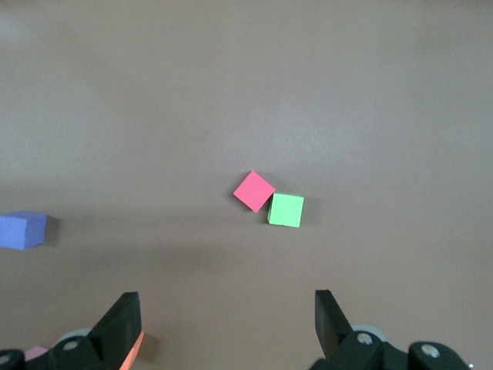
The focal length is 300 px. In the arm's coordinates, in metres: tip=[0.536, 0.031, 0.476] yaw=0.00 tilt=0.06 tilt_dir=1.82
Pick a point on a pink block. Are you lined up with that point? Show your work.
Pink block: pixel (254, 192)
Where the gripper would land: (244, 203)
Offset right in the picture ≈ 0.021 m
Offset up in the picture ≈ 0.022 m
Picture right, in the arm's axes = (cos(yaw), sin(yaw)) = (cos(0.00), sin(0.00)) = (1.000, 0.000)
Picture up, in the arm's axes = (-sin(yaw), cos(yaw)) = (0.000, 1.000)
Move = offset right × picture right + offset up × picture up = 0.021 × (1.000, 0.000) + 0.022 × (0.000, 1.000) = (0.021, 0.022) m
New position = tip + move = (0.536, 0.031) + (0.021, 0.022) = (0.557, 0.053) m
Length of the move = √(0.021² + 0.022²) = 0.030 m
Lined up (within 0.02 m)? 0.030 ≥ 0.02, so no
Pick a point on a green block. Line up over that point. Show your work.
Green block: pixel (286, 207)
Where the gripper would land: (244, 203)
Offset right in the picture ≈ 0.084 m
Offset up in the picture ≈ -0.008 m
Picture right, in the arm's axes = (cos(yaw), sin(yaw)) = (cos(0.00), sin(0.00)) = (1.000, 0.000)
Picture up, in the arm's axes = (-sin(yaw), cos(yaw)) = (0.000, 1.000)
Move = offset right × picture right + offset up × picture up = 0.084 × (1.000, 0.000) + (-0.008) × (0.000, 1.000) = (0.084, -0.008) m
New position = tip + move = (0.536, 0.031) + (0.084, -0.008) = (0.620, 0.023) m
Length of the move = √(0.084² + (-0.008)²) = 0.084 m
Already lined up (within 0.02 m)? 0.084 ≥ 0.02, so no
